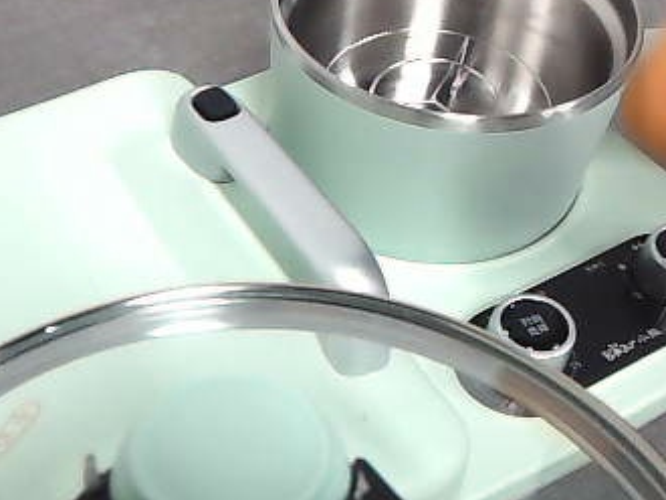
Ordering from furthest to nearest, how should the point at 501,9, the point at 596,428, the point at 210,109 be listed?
the point at 501,9 → the point at 210,109 → the point at 596,428

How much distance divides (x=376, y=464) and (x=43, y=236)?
0.184 meters

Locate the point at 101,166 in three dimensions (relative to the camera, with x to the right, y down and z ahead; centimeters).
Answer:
(-10.3, -3.8, 40.2)

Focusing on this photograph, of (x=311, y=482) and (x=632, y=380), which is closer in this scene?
(x=311, y=482)

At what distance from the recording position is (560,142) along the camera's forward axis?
0.378 metres

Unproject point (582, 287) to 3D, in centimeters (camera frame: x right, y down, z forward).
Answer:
(10.7, 1.6, 41.1)

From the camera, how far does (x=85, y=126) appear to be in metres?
0.419

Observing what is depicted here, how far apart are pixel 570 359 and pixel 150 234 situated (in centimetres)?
17.8

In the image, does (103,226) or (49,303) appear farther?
(103,226)

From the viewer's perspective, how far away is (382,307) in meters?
0.194

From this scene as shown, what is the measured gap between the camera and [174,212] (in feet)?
1.264

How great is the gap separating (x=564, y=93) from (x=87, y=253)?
9.14 inches

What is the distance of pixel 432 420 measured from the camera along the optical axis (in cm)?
28.8

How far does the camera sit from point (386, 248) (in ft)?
1.360

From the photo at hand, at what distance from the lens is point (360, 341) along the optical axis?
0.192 meters

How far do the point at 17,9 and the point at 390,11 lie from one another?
294 millimetres

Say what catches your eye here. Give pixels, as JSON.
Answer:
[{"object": "glass lid", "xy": [239, 458]}]

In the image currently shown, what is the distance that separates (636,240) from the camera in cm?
43.1
